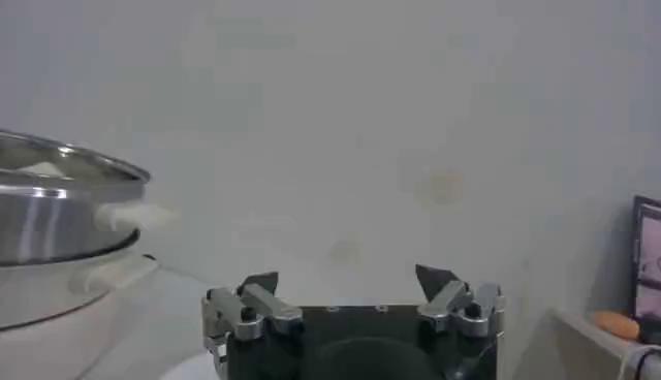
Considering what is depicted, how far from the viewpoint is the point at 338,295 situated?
2.238 feet

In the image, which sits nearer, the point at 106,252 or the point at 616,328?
the point at 106,252

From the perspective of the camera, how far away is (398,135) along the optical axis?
2.104 ft

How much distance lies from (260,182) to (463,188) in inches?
15.55

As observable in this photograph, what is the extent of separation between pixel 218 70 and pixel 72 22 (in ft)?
1.037

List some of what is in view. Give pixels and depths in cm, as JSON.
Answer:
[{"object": "steamer", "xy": [51, 208], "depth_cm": 27.1}]

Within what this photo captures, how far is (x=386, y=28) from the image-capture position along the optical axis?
0.623m

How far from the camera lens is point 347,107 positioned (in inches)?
25.33

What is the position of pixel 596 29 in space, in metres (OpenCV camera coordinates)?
(0.476, -0.298, 0.600)

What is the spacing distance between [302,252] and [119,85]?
502 mm

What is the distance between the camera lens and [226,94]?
0.661 m

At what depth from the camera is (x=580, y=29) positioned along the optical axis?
60.2 centimetres

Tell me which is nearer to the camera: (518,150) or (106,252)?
(106,252)

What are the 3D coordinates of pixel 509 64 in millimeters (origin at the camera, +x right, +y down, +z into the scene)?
(326, -240, 615)

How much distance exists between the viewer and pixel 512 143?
0.629 metres

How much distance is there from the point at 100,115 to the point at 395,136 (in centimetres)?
59.6

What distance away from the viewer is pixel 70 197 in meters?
0.281
